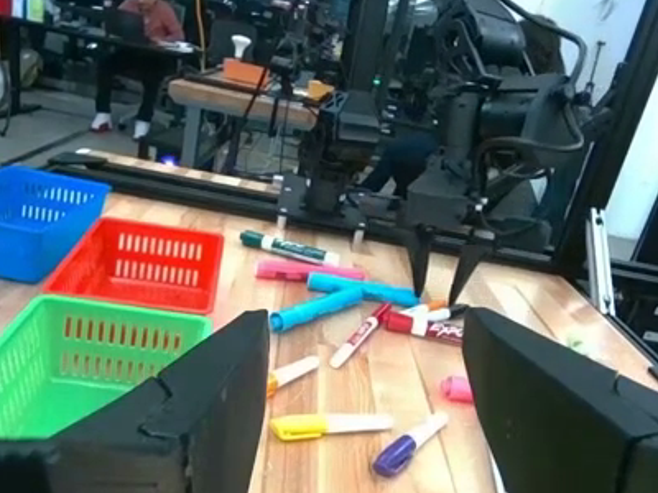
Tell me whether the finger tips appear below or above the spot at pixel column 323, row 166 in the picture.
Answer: In the picture, the finger tips are below the spot at pixel column 323, row 166.
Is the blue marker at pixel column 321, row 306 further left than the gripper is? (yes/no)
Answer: Yes.
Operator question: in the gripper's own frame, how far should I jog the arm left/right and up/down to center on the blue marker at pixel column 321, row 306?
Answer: It's 1.2 cm left and 17.1 cm down.
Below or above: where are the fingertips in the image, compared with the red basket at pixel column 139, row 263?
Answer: In the image, the fingertips are below the red basket at pixel column 139, row 263.
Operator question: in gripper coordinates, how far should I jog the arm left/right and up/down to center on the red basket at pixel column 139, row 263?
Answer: Go 18.4 cm left and 13.3 cm down.
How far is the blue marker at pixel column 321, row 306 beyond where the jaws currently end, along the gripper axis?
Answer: Around 35.4 cm forward.
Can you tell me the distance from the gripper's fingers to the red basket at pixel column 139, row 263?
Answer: About 43.0 cm straight-line.
